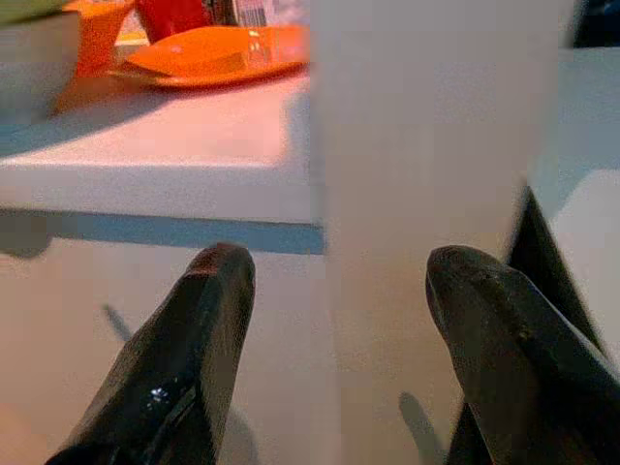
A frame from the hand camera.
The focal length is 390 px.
Please report the distance between the lens and pixel (x=188, y=373). Tell me briefly.
It's 59 millimetres away.
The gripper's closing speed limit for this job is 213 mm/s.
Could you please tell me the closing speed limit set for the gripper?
213 mm/s
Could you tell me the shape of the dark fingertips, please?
Long with rounded ends
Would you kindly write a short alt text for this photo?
A robot gripper's view of a pale upright surface beside a counter with colourful dishes.
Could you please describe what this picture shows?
Two dark gripper fingers reach towards a blurry, pale upright surface, with a white counter holding an orange dish and other items at the upper left.
